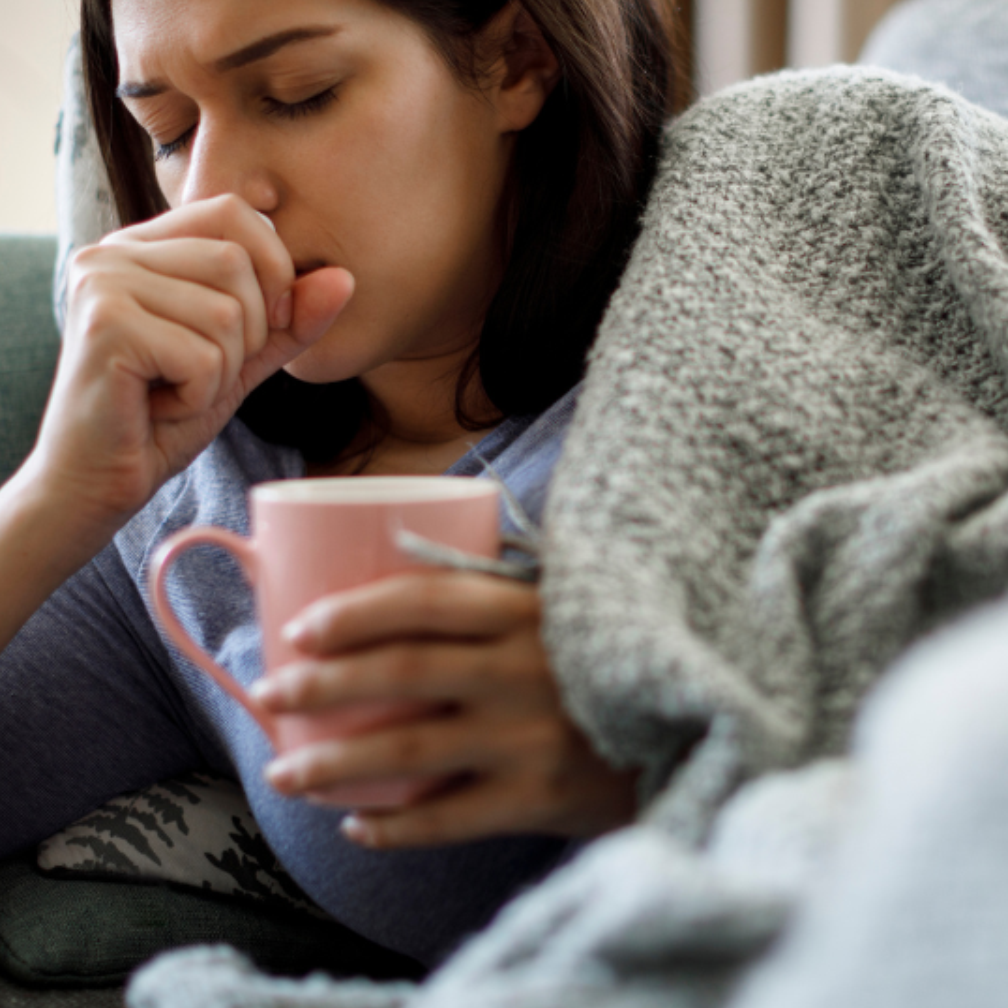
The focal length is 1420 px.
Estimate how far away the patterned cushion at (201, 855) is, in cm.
79.4
